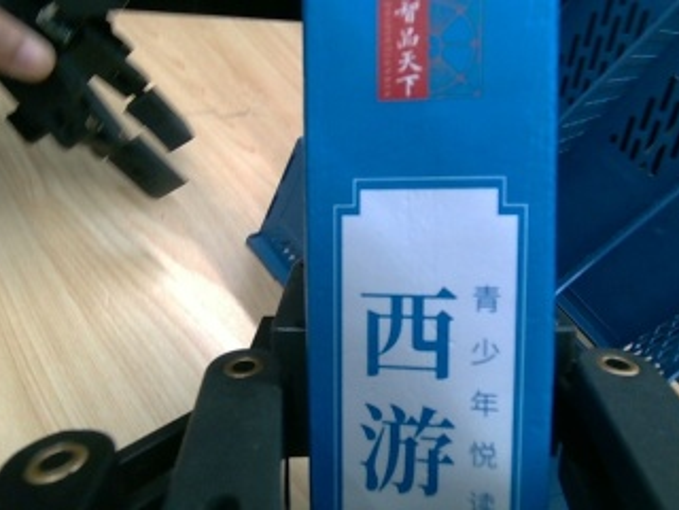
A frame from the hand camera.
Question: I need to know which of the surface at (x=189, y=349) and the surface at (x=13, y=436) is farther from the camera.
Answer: the surface at (x=189, y=349)

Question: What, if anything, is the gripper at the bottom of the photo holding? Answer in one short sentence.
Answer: It is holding a blue book or box with Chinese writing on a white panel.

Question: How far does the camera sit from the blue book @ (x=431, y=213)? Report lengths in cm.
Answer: 6.3 cm

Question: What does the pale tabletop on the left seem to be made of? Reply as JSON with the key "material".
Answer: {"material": "wood or wood-effect laminate"}

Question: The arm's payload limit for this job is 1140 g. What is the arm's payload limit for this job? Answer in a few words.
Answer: 1140 g

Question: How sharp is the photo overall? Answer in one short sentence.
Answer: It is a little soft and grainy, but the large printed characters are still readable.

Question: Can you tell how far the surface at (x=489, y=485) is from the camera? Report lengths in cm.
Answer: 6.5 cm

